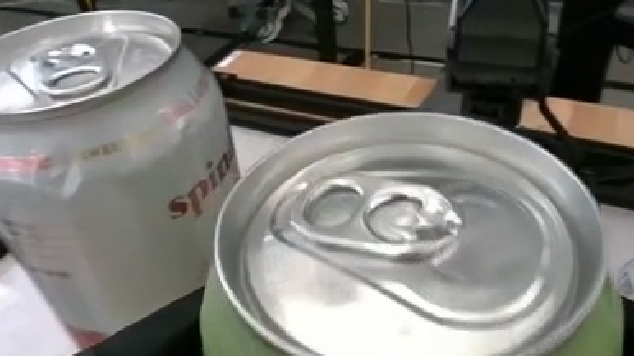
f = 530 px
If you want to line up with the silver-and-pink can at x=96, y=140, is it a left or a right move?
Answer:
left
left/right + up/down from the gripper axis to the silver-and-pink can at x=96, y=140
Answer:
6.2 centimeters left and 3.1 centimeters up
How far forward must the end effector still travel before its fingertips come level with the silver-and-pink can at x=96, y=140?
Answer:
1.4 centimeters
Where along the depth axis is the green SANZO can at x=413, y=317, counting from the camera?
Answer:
6.9 centimeters
